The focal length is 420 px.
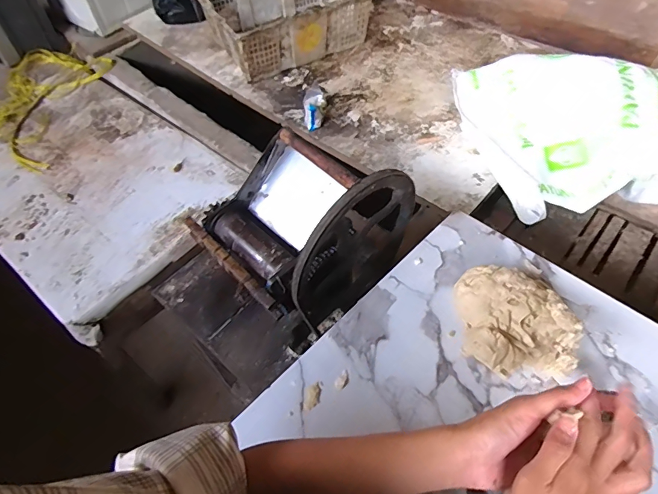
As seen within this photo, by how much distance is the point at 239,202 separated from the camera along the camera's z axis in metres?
0.686

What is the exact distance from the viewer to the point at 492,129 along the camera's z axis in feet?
3.405

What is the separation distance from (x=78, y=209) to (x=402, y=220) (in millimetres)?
814

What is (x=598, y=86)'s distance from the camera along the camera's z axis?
0.902 m

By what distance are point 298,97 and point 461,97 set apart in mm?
452

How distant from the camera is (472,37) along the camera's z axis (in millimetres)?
1363

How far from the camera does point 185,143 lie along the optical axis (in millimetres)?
1185

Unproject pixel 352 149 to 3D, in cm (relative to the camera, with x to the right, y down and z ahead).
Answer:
(6.2, -25.4, 109.2)

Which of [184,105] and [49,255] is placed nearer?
[49,255]

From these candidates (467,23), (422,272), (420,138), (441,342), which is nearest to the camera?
(441,342)

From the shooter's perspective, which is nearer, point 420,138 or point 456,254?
point 456,254

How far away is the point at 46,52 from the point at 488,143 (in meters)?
1.496

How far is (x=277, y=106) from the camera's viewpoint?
123.0 centimetres

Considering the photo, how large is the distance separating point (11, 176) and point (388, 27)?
4.038ft

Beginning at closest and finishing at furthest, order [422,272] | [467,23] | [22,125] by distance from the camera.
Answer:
[422,272], [22,125], [467,23]

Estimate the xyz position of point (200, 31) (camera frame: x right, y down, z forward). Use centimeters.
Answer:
(-43.3, -72.5, 141.8)

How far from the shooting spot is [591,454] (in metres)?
0.308

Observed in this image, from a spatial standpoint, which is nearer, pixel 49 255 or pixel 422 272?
pixel 422 272

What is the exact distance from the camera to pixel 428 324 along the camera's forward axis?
0.572m

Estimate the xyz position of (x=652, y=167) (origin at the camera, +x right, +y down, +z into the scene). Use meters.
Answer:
(0.665, -0.163, 0.867)

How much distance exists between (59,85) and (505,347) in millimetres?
1531

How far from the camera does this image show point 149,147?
3.853 ft

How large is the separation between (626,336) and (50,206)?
3.991 feet
